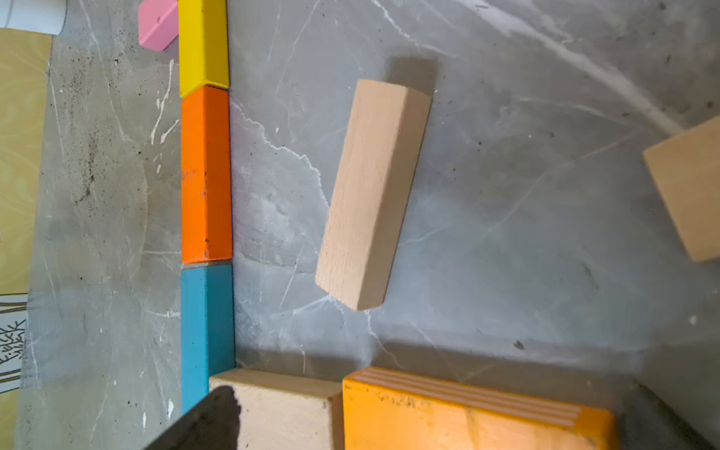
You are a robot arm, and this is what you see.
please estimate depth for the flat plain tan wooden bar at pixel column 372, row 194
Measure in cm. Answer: 13.8 cm
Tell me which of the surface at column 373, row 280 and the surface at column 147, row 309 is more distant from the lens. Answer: The surface at column 147, row 309
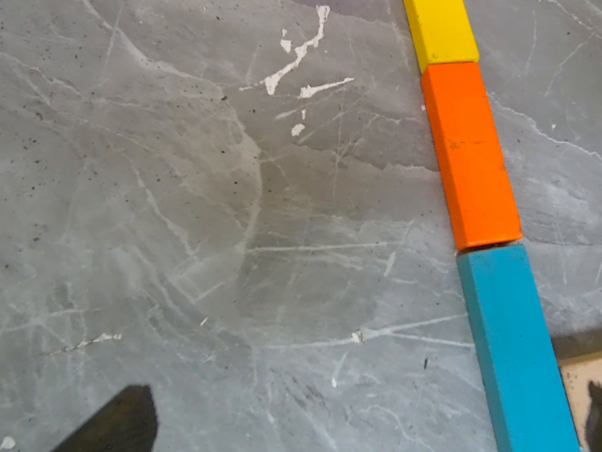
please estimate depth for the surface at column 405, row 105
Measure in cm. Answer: 22.5 cm
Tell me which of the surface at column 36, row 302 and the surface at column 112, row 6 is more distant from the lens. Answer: The surface at column 112, row 6
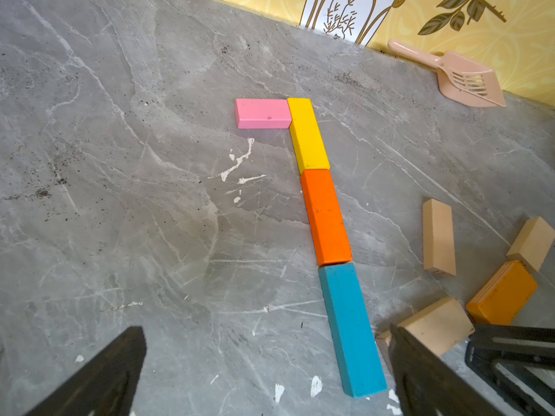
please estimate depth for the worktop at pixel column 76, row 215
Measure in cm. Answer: 19.4 cm
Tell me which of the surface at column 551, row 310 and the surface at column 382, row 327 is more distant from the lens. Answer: The surface at column 551, row 310
